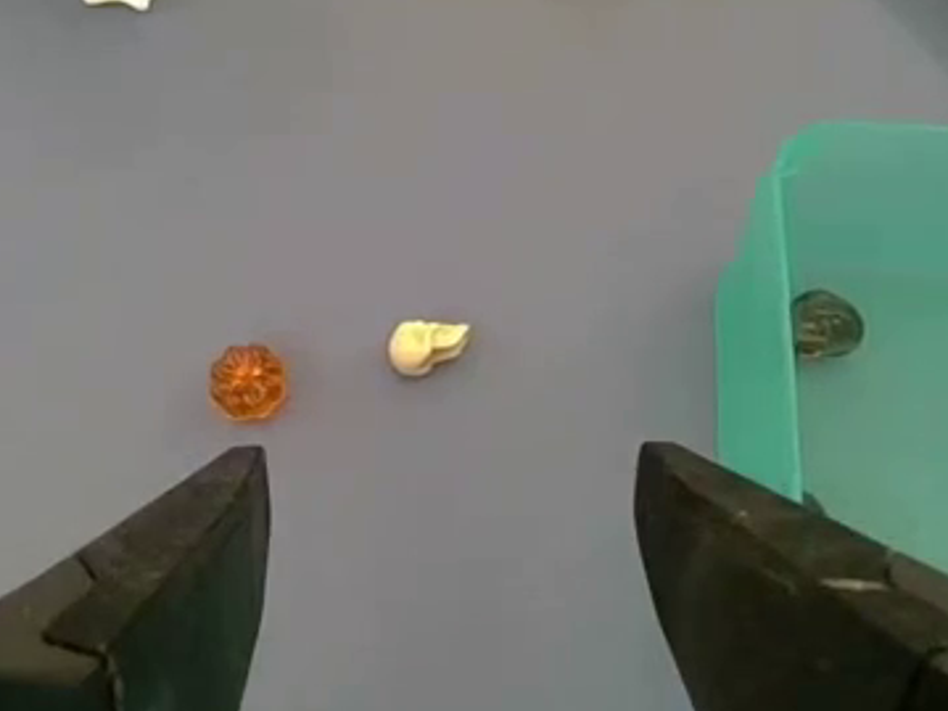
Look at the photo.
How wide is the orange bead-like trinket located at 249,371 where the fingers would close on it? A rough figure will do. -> 2 centimeters.
